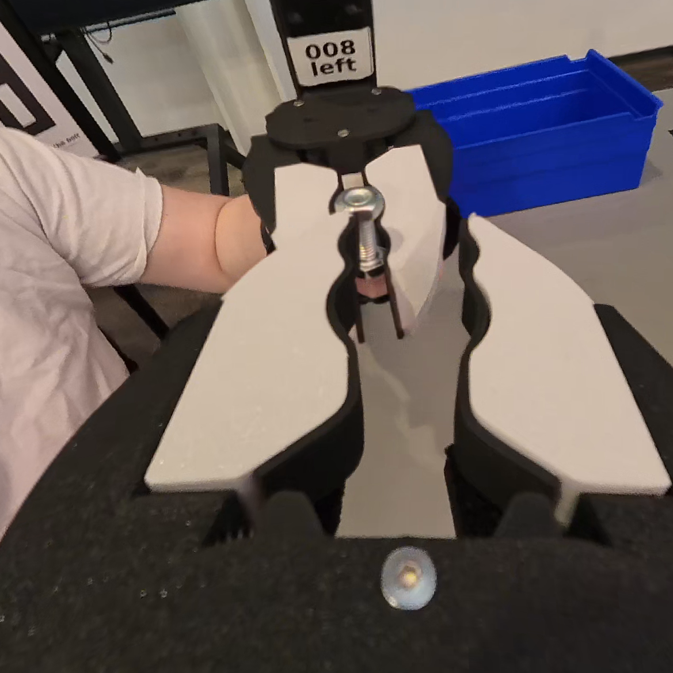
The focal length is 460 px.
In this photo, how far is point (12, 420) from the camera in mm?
395

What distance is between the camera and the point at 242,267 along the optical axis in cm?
46.1

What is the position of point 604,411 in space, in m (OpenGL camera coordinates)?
(0.042, -0.011, -0.069)

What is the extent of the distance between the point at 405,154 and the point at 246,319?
133mm

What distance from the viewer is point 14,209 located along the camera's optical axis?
15.69 inches

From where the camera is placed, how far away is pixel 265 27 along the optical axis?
223.2cm

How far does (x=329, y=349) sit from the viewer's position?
0.084 meters

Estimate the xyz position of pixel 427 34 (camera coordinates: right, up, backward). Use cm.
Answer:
(52.3, 176.9, -237.4)

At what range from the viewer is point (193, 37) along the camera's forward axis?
230.7cm

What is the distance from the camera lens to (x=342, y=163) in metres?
0.209

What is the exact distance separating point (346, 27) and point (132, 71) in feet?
10.812

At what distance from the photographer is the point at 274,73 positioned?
2330 mm

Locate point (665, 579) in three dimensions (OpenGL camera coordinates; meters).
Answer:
(0.036, -0.026, -0.050)

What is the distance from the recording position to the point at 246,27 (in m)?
2.368

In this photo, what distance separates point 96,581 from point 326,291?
0.055 meters
